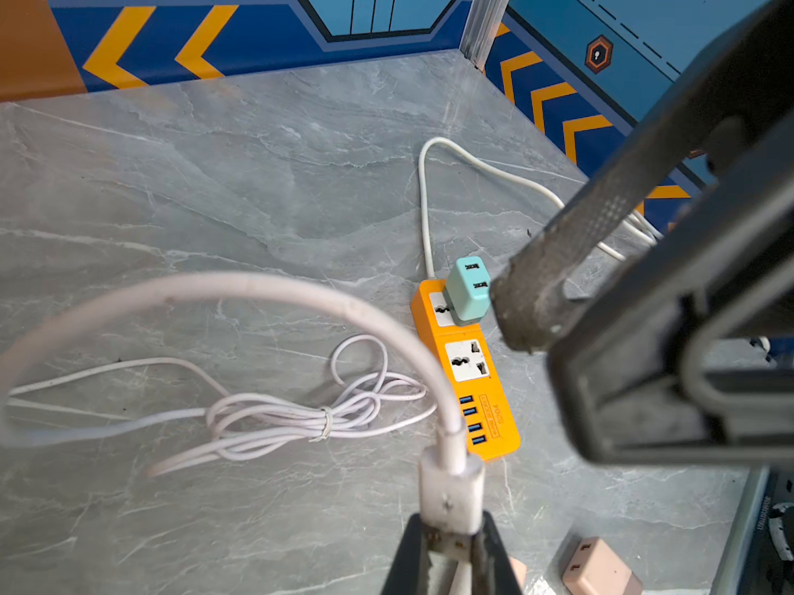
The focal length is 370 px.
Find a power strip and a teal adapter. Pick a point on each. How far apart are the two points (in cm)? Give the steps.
Power strip: pixel (464, 365), depth ≈ 31.5 cm
Teal adapter: pixel (467, 288), depth ≈ 30.0 cm
Difference in the image plane ≈ 6.0 cm
Depth difference = 31.5 - 30.0 = 1.5 cm
Straight-line distance = sqrt(difference in the image plane^2 + depth difference^2) = sqrt(6.0^2 + 1.5^2) = 6.2 cm
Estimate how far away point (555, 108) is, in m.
0.655
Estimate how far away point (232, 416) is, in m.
0.266
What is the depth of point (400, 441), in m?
0.297
